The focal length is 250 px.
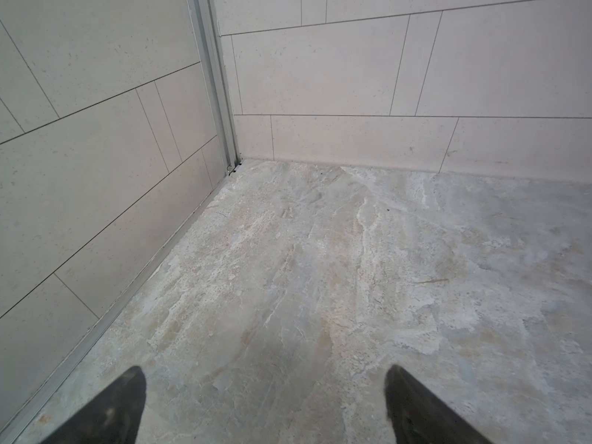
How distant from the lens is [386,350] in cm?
22.7

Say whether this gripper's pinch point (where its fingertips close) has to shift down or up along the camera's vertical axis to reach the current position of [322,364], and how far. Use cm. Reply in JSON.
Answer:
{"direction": "down", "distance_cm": 6.1}

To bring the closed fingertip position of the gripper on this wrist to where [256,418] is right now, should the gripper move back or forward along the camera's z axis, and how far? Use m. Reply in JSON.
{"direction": "forward", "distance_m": 0.095}

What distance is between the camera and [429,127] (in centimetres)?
44.0

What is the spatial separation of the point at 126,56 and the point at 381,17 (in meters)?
0.35

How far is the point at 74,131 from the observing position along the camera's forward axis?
9.96 inches

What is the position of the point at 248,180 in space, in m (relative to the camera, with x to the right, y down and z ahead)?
(-0.090, -0.070, 0.451)

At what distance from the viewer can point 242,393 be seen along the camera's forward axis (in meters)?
0.20

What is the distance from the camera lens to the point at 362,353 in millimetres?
225

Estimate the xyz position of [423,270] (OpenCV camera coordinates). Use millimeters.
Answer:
(138, 51, 294)

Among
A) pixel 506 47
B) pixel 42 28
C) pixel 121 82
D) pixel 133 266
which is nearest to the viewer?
pixel 42 28

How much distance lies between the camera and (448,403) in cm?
19.8

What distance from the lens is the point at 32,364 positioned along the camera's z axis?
0.23m

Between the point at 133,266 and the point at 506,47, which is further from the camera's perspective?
the point at 506,47

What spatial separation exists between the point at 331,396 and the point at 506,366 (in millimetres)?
144

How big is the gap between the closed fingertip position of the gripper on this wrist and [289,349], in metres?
0.15

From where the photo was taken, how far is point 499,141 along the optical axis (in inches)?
16.92

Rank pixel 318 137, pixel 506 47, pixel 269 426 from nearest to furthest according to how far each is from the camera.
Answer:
pixel 269 426
pixel 506 47
pixel 318 137

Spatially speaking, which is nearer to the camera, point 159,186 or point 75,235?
point 75,235

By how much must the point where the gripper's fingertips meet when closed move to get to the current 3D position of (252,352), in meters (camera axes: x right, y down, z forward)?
(-0.029, 0.059, 0.133)

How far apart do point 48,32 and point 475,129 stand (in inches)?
21.84

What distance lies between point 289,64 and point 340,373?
43.2 centimetres

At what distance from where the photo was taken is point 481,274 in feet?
0.95

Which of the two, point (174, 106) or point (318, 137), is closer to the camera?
point (174, 106)

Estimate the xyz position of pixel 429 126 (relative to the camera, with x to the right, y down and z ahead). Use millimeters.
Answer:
(209, -141, 439)

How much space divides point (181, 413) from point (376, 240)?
0.27 metres

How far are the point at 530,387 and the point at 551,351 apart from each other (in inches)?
1.65
